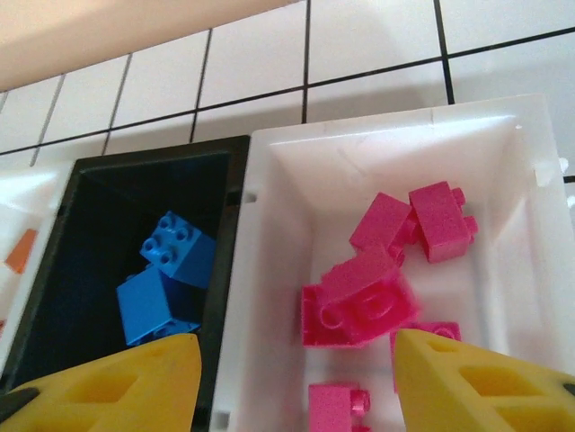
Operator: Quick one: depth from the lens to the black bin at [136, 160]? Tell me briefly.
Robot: That's 19.6 centimetres.
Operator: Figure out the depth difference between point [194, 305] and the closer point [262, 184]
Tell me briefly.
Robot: by 6.9 centimetres
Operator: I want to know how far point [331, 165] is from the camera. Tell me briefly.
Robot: I'd say 17.3 centimetres.
